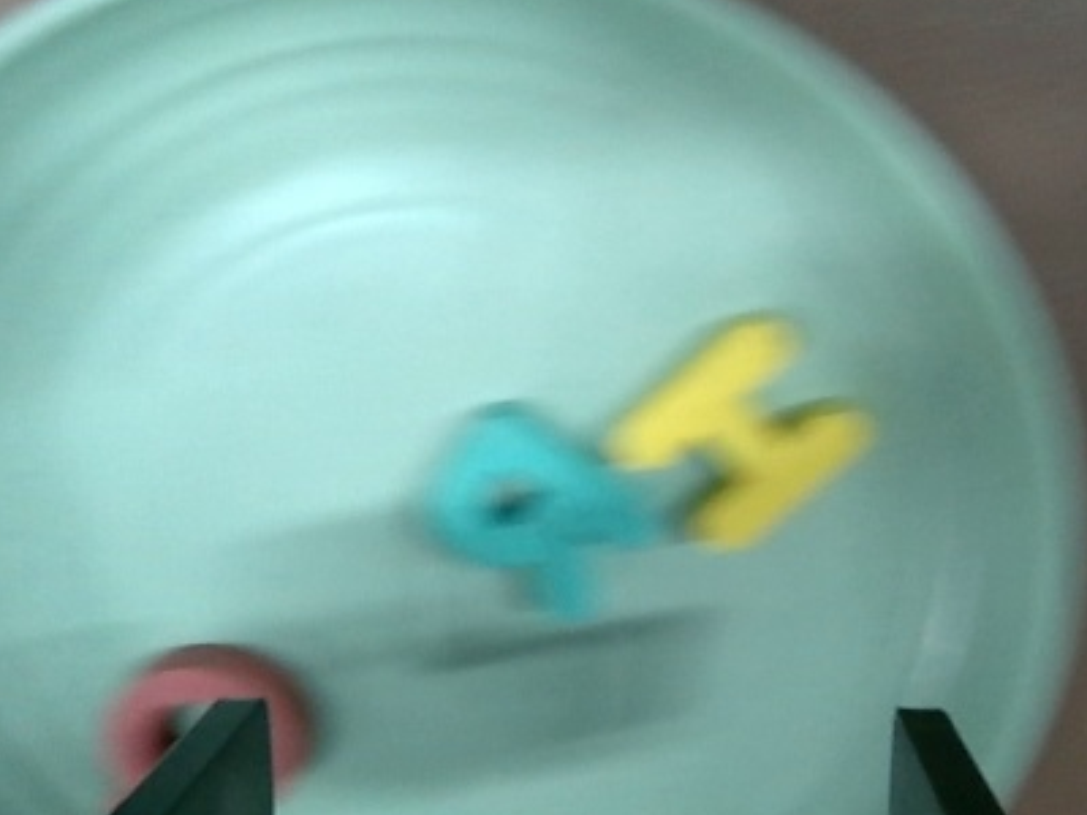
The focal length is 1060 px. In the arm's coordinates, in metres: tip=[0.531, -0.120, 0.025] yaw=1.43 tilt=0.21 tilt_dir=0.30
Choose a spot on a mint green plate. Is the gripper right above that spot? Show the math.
Mint green plate: pixel (148, 308)
Where the gripper would land: (579, 671)
Gap right in the picture ≈ -0.064 m
Gap up in the picture ≈ 0.070 m
Picture right, in the arm's axes = (cos(yaw), sin(yaw)) = (cos(1.43), sin(1.43)) = (0.140, 0.990)
Picture up, in the arm's axes = (-sin(yaw), cos(yaw)) = (-0.990, 0.140)
Move = gap right × picture right + gap up × picture up = -0.064 × (0.140, 0.990) + 0.070 × (-0.990, 0.140) = (-0.078, -0.054) m
New position = tip + move = (0.531, -0.120) + (-0.078, -0.054) = (0.453, -0.174) m
Length of the move = √((-0.078)² + (-0.054)²) = 0.095 m
Lined up (within 0.02 m)? 0.095 ≥ 0.02, so no
